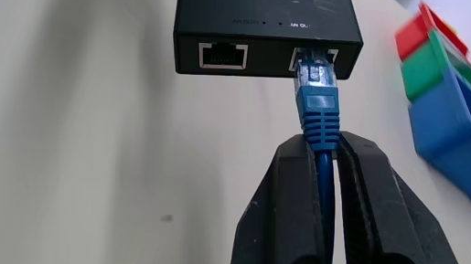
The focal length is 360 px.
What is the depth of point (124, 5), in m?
0.276
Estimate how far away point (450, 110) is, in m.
0.450
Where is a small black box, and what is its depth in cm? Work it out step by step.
Pixel: (252, 5)
Edge pixels: (177, 7), (354, 13)
Size in the image = √((354 - 177)² + (13 - 7)²) = 177 px
Actual size ≈ 6.2 cm
Distance from the camera = focal length · actual size / size in the image = 360 · 6.2 / 177 = 12.6 cm
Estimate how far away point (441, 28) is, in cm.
72.5
